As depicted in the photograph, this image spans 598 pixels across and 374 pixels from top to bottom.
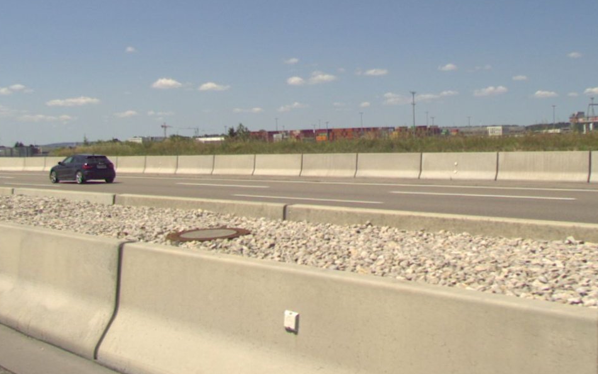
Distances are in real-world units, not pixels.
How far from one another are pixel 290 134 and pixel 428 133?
955 cm

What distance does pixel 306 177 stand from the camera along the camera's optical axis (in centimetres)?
3093

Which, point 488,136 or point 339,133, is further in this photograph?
point 339,133

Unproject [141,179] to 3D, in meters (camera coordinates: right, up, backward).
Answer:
(-7.25, 0.35, -29.18)

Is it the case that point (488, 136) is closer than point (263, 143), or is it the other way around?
point (488, 136)

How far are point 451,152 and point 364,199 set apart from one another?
41.1 feet

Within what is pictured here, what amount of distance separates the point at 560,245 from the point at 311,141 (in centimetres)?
3260

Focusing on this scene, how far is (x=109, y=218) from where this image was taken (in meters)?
7.68

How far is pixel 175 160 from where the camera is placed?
38.9 m

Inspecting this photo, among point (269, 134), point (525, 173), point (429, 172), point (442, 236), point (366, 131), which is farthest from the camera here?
point (269, 134)

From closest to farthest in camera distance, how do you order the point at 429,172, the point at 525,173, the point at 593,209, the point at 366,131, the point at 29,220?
the point at 29,220 < the point at 593,209 < the point at 525,173 < the point at 429,172 < the point at 366,131

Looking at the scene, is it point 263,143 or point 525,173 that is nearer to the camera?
point 525,173

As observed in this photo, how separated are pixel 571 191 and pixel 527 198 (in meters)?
3.35

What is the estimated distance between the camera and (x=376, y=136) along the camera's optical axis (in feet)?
109

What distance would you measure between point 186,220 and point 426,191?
49.3 feet

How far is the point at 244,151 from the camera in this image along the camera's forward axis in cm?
3966

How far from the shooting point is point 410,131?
105ft

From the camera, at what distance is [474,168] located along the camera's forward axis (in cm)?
2515

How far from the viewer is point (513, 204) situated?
15.4 metres

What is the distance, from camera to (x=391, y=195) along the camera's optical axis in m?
19.4

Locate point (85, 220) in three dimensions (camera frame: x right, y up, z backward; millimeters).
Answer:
(-2495, -373, -7440)

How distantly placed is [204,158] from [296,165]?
7.51m

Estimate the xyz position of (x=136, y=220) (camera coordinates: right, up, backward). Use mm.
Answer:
(-1895, -368, -7447)
